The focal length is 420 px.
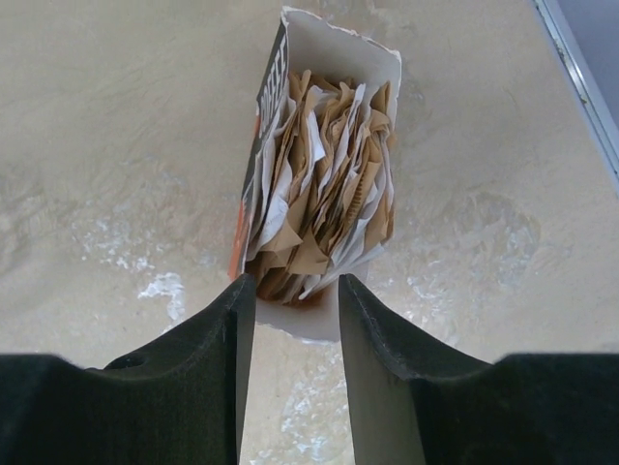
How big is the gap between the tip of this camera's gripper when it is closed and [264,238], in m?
0.036

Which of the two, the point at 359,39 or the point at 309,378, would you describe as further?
the point at 309,378

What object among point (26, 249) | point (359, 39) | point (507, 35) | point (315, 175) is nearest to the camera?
point (315, 175)

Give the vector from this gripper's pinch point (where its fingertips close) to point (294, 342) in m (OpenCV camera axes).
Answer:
(-0.007, 0.065, 0.166)

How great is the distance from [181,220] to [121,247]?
48 mm

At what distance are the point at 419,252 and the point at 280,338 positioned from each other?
124mm

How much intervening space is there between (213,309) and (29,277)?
0.267 meters

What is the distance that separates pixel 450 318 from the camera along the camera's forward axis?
0.325 meters

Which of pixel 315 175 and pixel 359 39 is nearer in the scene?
pixel 315 175

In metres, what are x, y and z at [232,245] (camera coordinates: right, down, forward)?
(-0.057, 0.010, 0.311)

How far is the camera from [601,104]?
1.140 ft

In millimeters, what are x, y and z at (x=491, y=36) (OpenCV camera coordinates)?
(140, -151, 326)

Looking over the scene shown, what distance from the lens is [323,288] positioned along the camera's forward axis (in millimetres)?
207

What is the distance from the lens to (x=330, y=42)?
19.1 cm

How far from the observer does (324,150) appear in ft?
0.534

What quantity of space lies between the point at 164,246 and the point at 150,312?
5.0cm

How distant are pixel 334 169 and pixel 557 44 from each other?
287 mm

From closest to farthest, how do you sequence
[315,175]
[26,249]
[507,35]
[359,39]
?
[315,175] → [359,39] → [26,249] → [507,35]

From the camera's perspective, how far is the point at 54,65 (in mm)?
301

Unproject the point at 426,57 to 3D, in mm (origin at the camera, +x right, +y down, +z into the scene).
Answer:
(88, -133, 322)

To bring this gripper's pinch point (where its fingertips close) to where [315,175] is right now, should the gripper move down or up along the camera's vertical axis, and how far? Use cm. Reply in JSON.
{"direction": "up", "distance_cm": 4.0}

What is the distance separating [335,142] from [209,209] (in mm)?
164

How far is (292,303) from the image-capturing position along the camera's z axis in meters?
0.207

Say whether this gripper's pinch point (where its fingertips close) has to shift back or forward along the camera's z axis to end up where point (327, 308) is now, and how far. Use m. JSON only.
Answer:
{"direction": "forward", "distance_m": 0.057}

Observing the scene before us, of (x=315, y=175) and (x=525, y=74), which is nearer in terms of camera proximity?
(x=315, y=175)

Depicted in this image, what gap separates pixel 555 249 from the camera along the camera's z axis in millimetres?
331

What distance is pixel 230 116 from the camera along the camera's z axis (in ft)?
1.021
